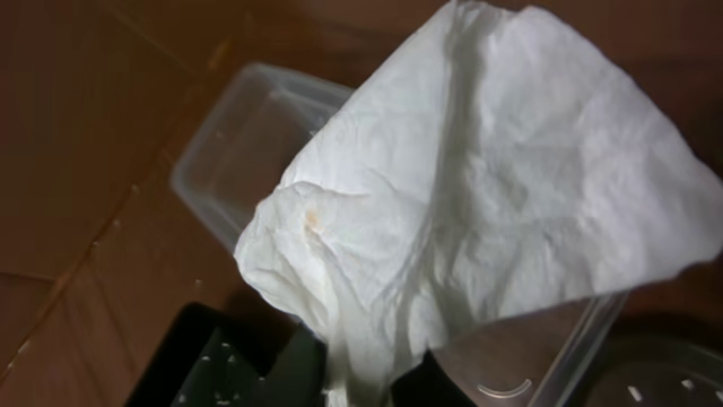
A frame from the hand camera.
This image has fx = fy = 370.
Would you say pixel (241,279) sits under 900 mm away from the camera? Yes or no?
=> yes
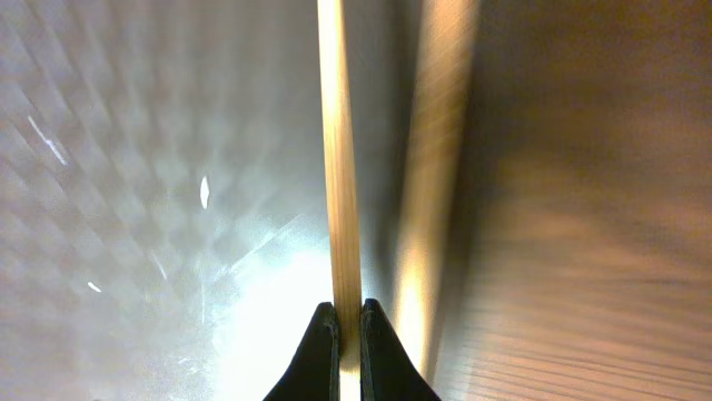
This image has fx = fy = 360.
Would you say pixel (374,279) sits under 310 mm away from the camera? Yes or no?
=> yes
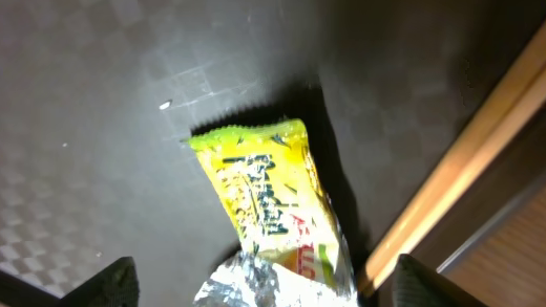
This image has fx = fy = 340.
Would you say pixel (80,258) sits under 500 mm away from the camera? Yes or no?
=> yes
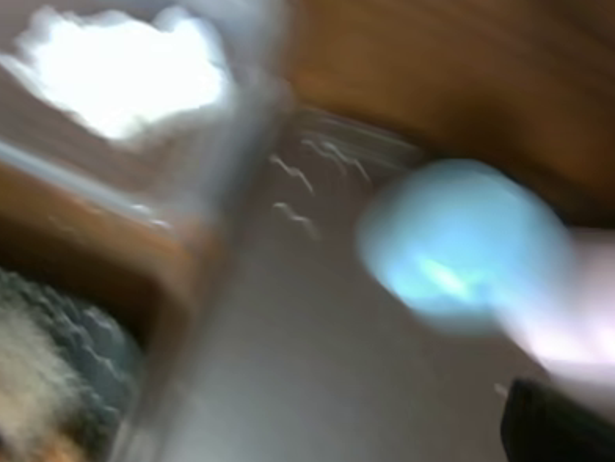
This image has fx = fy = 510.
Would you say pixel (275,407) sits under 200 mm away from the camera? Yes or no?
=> no
